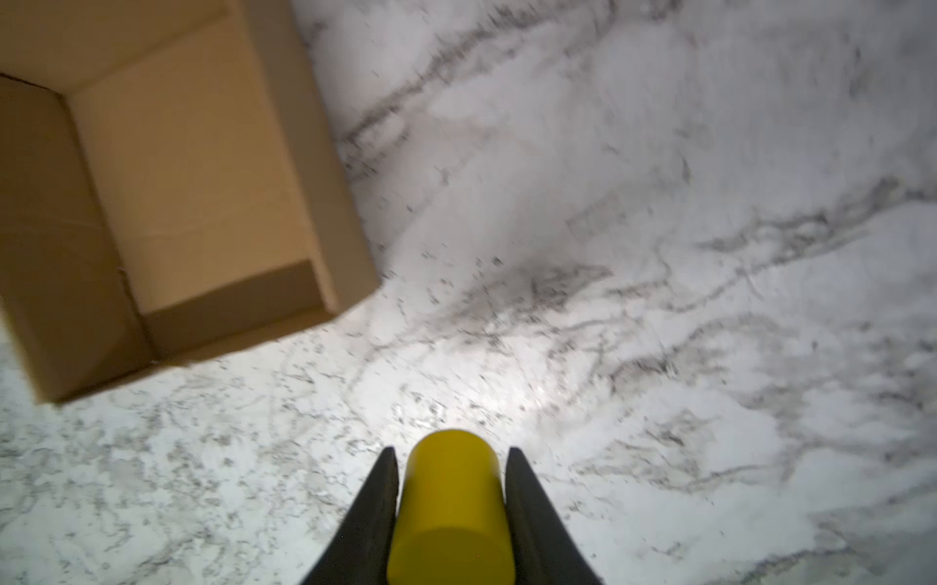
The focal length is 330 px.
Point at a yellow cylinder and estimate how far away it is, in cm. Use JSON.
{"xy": [450, 545], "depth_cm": 6.5}
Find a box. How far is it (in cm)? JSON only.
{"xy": [183, 244], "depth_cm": 18.7}
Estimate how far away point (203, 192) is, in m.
0.181
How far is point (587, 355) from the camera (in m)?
0.168
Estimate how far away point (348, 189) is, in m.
0.168
